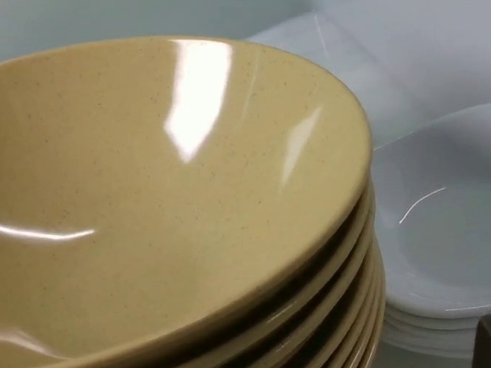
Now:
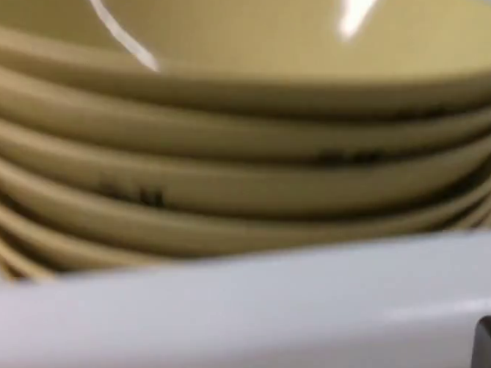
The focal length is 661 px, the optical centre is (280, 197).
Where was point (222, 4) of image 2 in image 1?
[74, 155]
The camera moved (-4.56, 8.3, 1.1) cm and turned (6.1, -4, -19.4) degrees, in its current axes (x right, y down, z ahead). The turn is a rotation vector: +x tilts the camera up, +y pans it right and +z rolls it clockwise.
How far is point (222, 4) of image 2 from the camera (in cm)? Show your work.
Match in image 1: (74, 155)
Lens distortion: small
With the camera's turn undone = (74, 155) rotated by (-6.1, 4, 19.4) degrees = (137, 167)
Disparity in y = 167 - 4 = 163 px
Pixels from centre = 167 - 197 = -30 px
Depth = (focal length * move down - pixels from centre * move ahead) / disparity = (661 * 8.3 - (-30) * 1.1) / 163 = (5486.3 - (-33)) / 163 = 5519.3 / 163 = 33.9 cm
